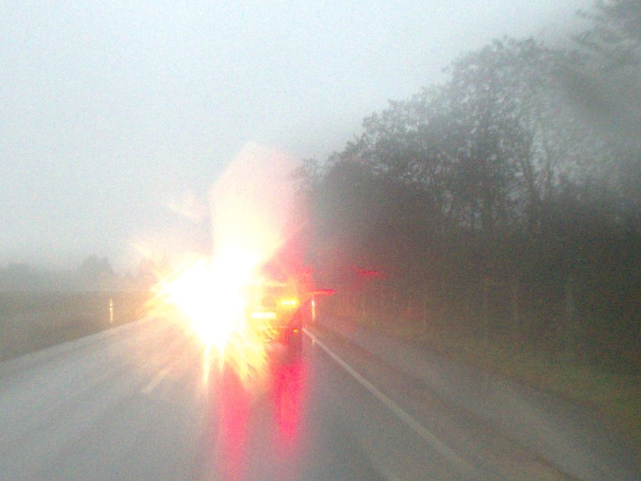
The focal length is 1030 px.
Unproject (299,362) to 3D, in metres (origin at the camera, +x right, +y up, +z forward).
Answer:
(-0.44, -2.46, 21.65)

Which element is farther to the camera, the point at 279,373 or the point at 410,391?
the point at 279,373

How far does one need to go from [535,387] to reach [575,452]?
7.93m

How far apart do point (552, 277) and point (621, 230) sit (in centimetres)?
693

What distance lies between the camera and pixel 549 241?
31020 millimetres

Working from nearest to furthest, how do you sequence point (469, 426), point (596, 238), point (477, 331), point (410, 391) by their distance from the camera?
point (469, 426) → point (410, 391) → point (596, 238) → point (477, 331)

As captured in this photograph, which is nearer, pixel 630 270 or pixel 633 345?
pixel 633 345

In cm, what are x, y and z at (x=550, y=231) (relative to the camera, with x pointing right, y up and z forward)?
(710, 24, 3208)

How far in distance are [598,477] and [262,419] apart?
41.4 feet

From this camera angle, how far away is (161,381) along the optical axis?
640 inches

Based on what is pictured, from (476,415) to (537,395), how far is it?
17.4 ft

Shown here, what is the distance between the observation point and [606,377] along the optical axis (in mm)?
19792

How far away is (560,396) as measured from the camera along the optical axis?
17336mm

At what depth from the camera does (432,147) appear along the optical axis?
1553 inches

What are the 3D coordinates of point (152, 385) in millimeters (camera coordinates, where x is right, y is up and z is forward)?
(-2569, -2110, 15534)

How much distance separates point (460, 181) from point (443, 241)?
4104 mm

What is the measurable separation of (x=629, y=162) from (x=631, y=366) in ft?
20.1

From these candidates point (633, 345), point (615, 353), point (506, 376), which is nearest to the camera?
point (633, 345)

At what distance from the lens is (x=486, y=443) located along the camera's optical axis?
10758 millimetres

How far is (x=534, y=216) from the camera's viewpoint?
31798mm

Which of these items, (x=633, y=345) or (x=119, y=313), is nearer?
(x=633, y=345)

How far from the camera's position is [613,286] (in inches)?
897

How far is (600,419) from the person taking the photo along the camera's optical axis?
1469 cm
